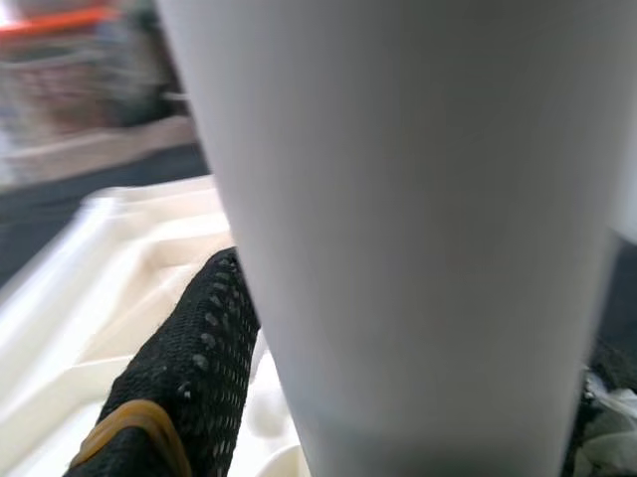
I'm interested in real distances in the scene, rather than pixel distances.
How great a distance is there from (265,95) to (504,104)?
2.5 cm

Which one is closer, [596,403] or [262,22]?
[262,22]

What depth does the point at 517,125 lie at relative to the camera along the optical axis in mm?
41

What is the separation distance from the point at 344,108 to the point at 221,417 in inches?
1.97

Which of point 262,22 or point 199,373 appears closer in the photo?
point 262,22

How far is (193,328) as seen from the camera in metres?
0.065

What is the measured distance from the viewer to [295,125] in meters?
0.045

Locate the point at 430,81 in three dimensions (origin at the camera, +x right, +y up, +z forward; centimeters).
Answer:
(1.1, 1.5, 3.9)

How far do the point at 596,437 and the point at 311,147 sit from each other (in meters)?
0.061

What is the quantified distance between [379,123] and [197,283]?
0.166 feet

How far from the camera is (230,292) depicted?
0.075 m

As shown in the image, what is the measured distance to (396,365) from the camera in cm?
5.6

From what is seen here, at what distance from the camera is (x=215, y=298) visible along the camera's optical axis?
2.84 inches

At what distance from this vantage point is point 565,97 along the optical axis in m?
0.041

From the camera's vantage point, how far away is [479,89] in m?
0.040

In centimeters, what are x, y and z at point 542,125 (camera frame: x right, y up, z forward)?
(2.3, 1.2, 4.2)

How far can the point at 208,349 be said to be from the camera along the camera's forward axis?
6.4 cm

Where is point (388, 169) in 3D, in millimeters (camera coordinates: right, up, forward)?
(8, 7, 44)
